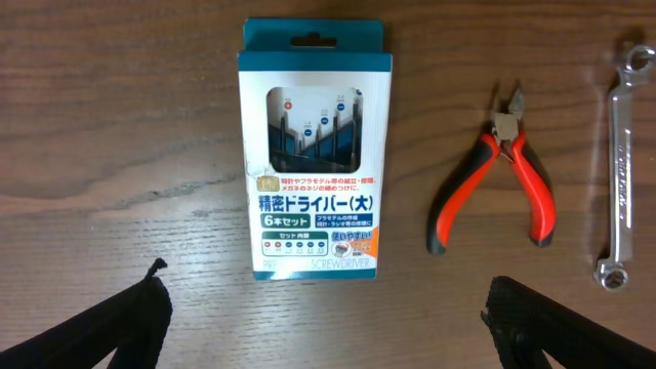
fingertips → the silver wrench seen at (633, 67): 21.5cm.
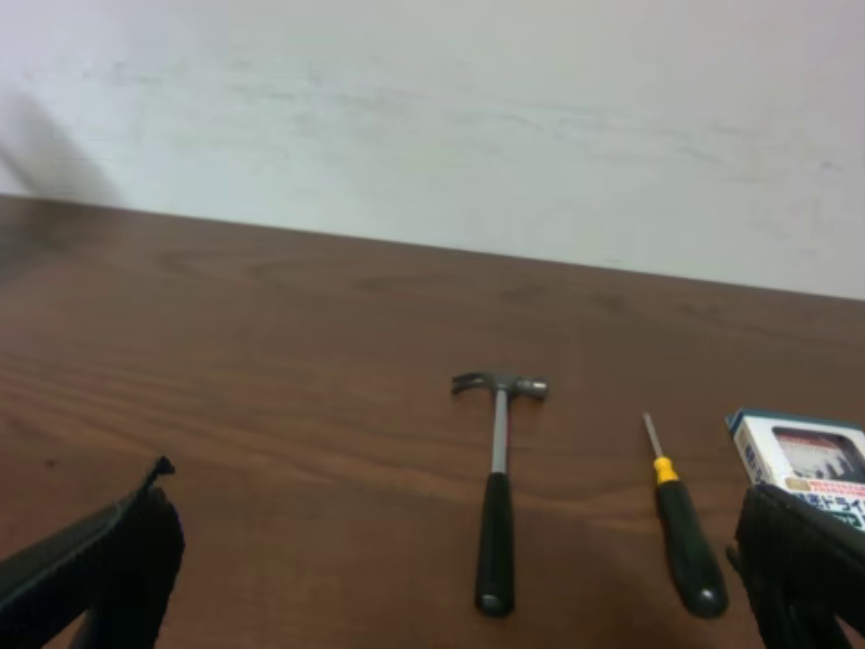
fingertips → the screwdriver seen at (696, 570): 23.7cm.
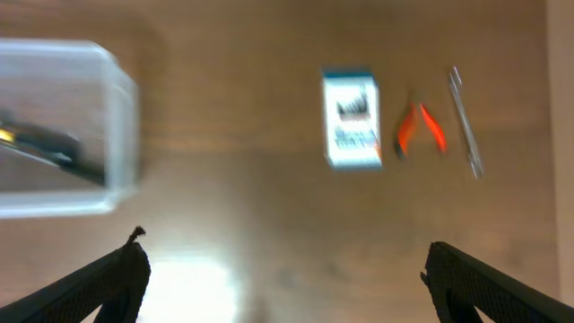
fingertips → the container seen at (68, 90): 45.0cm.
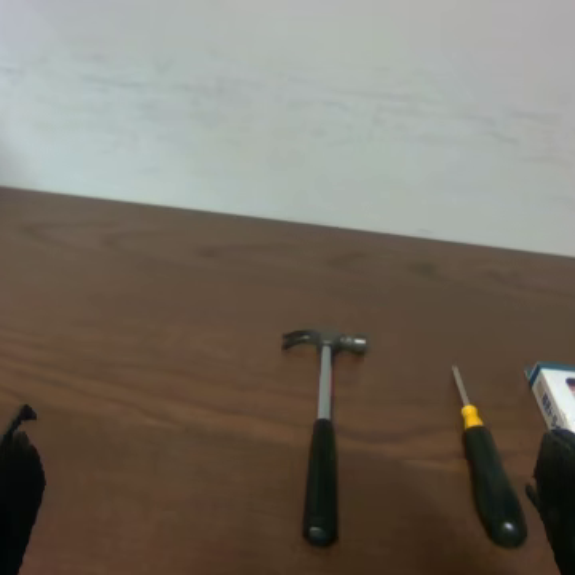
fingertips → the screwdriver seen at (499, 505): 23.7cm.
